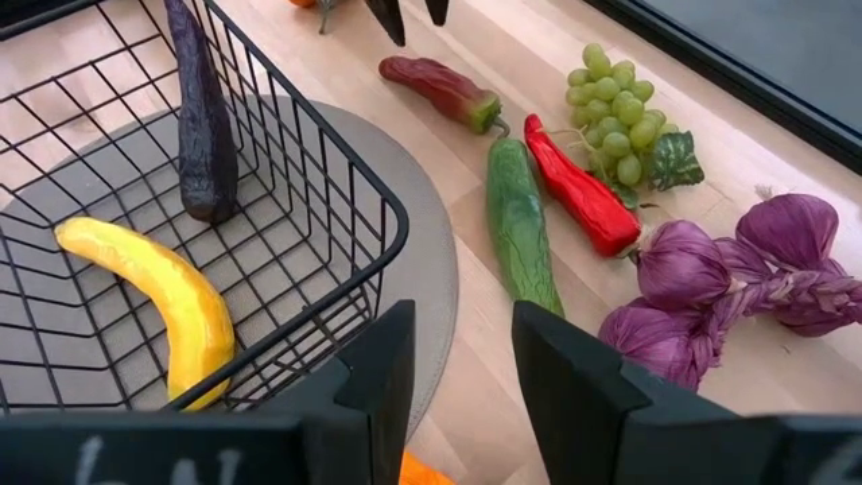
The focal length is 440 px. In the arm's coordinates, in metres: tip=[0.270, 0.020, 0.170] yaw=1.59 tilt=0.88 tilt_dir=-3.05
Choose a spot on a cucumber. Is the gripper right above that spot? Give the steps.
Cucumber: pixel (513, 204)
Spot straight below the gripper: (474, 417)
Error right in the image ≈ 0.034 m
Error up in the image ≈ 0.136 m
Image right, in the arm's axes = (cos(yaw), sin(yaw)) = (cos(1.59), sin(1.59)) = (-0.019, 1.000)
Image up, in the arm's axes = (-sin(yaw), cos(yaw)) = (-1.000, -0.019)
Move = error right × image right + error up × image up = 0.034 × (-0.019, 1.000) + 0.136 × (-1.000, -0.019) = (-0.137, 0.031) m
Goal = tip + move = (0.270, 0.020) + (-0.137, 0.031) = (0.133, 0.051) m
Length of the move = √((-0.137)² + 0.031²) = 0.140 m
Lined up (within 0.02 m)? 0.140 ≥ 0.02, so no
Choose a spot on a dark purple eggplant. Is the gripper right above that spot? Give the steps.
Dark purple eggplant: pixel (208, 148)
Spot straight below the gripper: (474, 417)
Error right in the image ≈ -0.181 m
Error up in the image ≈ 0.171 m
Image right, in the arm's axes = (cos(yaw), sin(yaw)) = (cos(1.59), sin(1.59)) = (-0.019, 1.000)
Image up, in the arm's axes = (-sin(yaw), cos(yaw)) = (-1.000, -0.019)
Move = error right × image right + error up × image up = -0.181 × (-0.019, 1.000) + 0.171 × (-1.000, -0.019) = (-0.168, -0.184) m
Goal = tip + move = (0.270, 0.020) + (-0.168, -0.184) = (0.102, -0.164) m
Length of the move = √((-0.168)² + (-0.184)²) = 0.249 m
Lined up (within 0.02 m)? 0.249 ≥ 0.02, so no
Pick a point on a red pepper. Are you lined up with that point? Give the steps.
Red pepper: pixel (585, 196)
Spot straight below the gripper: (474, 417)
Error right in the image ≈ 0.087 m
Error up in the image ≈ 0.146 m
Image right, in the arm's axes = (cos(yaw), sin(yaw)) = (cos(1.59), sin(1.59)) = (-0.019, 1.000)
Image up, in the arm's axes = (-sin(yaw), cos(yaw)) = (-1.000, -0.019)
Move = error right × image right + error up × image up = 0.087 × (-0.019, 1.000) + 0.146 × (-1.000, -0.019) = (-0.148, 0.084) m
Goal = tip + move = (0.270, 0.020) + (-0.148, 0.084) = (0.122, 0.104) m
Length of the move = √((-0.148)² + 0.084²) = 0.170 m
Lined up (within 0.02 m)? 0.170 ≥ 0.02, so no
